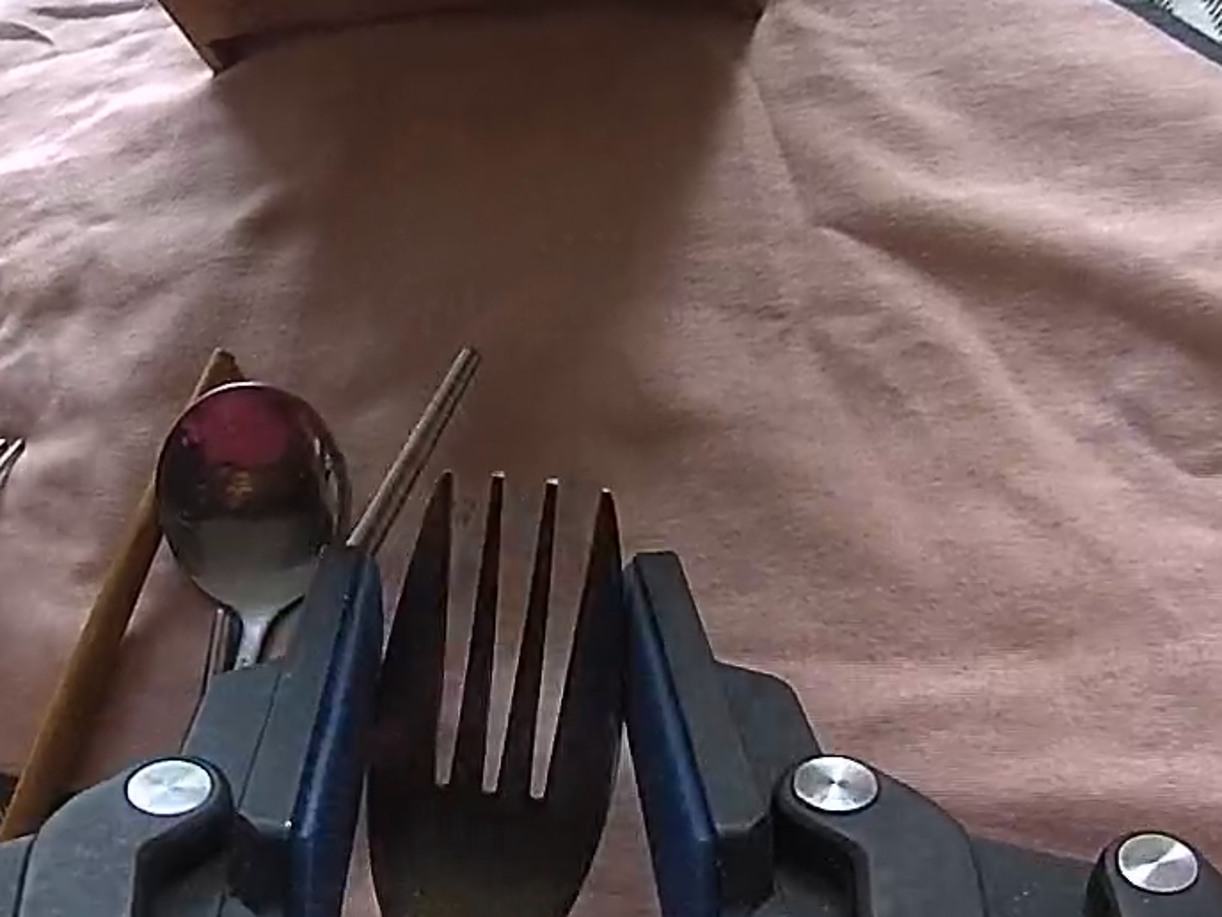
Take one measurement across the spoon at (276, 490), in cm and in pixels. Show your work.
Real size ≈ 3.1 cm
Opposite edges: (176, 563), (337, 448)
Apparent size = √((337 − 176)² + (563 − 448)²) = 198 px
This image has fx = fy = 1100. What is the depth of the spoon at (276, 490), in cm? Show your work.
Depth = focal length × real size / apparent size = 1100 × 3.1 / 198 = 17.2 cm
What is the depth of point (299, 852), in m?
0.070
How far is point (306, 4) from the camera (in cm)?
24.3
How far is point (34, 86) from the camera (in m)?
0.299
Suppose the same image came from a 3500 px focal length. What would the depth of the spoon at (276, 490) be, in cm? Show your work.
Depth = focal length × real size / apparent size = 3500 × 3.1 / 198 = 54.8 cm
